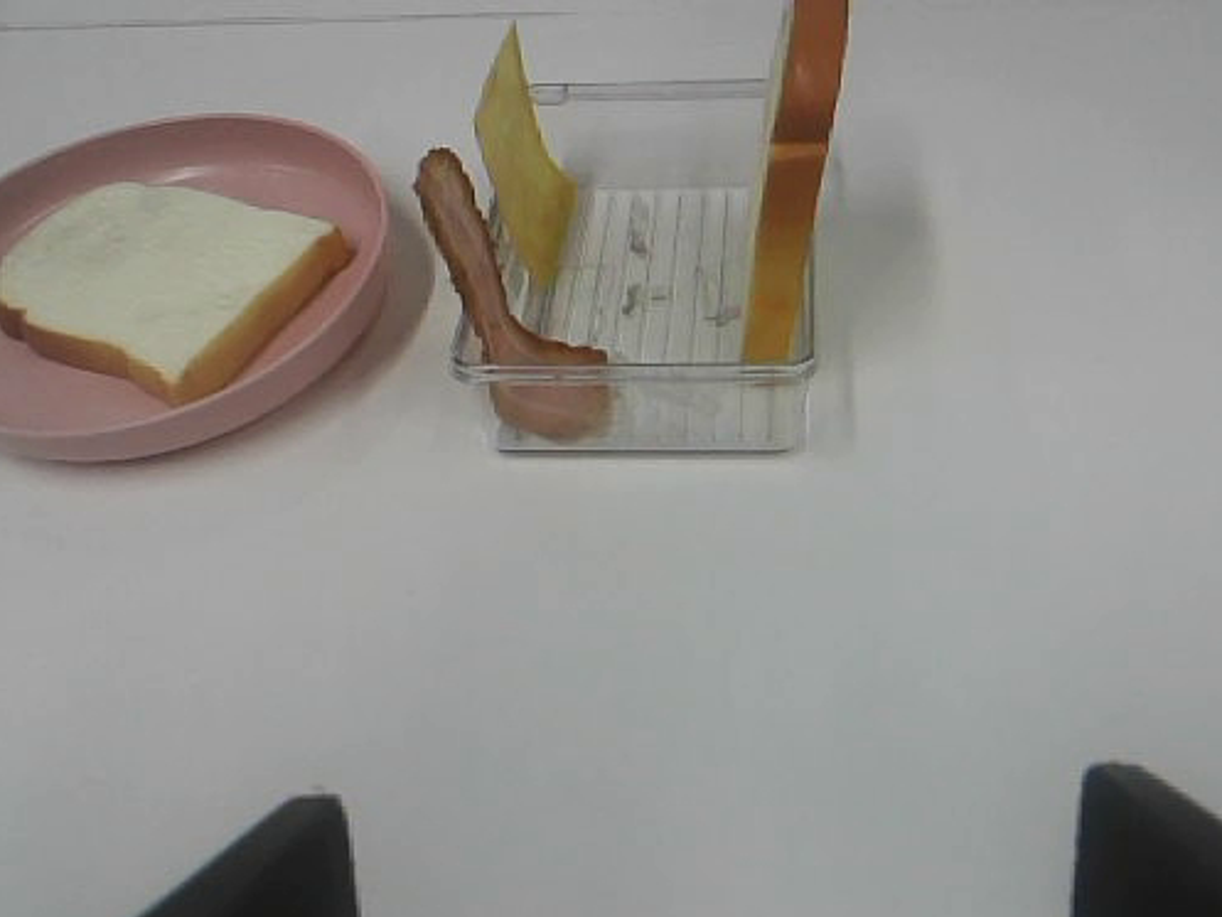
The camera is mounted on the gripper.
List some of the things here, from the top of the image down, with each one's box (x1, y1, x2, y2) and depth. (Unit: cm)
1. white bread slice: [743, 0, 848, 361], 40.9 cm
2. yellow cheese slice: [475, 22, 575, 283], 53.0 cm

